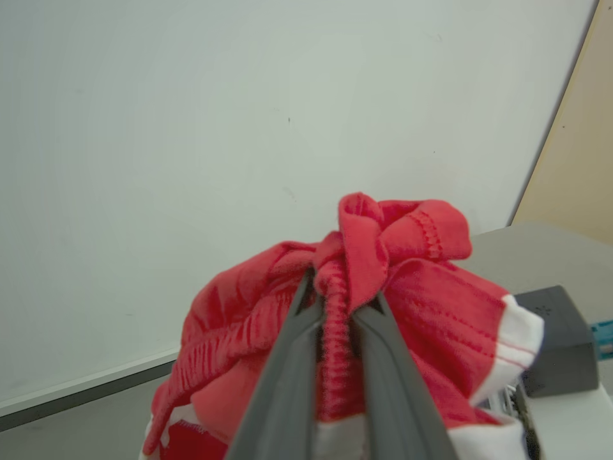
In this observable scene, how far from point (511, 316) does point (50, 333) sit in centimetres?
72.4

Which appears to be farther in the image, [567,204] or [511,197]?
[511,197]

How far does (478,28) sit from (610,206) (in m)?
0.92

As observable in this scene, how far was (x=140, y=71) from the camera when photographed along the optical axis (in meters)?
0.50

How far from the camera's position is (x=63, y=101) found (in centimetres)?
46.3

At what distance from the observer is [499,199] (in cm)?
139.7

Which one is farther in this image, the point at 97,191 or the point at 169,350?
the point at 169,350

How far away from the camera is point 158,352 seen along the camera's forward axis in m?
0.70

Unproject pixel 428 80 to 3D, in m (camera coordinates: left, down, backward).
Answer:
(-0.339, -0.416, -0.847)

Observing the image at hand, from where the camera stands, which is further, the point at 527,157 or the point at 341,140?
the point at 527,157

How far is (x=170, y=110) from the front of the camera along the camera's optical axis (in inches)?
21.43

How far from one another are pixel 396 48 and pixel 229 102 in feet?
1.45

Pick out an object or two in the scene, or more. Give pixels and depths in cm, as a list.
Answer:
- clothing [426,287]: 9.3 cm

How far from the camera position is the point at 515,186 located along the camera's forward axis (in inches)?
57.44

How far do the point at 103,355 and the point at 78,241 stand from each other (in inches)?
10.13

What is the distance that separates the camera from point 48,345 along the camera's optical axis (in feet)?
1.87

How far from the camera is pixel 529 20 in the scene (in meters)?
0.99

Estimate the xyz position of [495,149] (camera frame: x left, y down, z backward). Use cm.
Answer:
(-76.7, -32.7, -120.5)
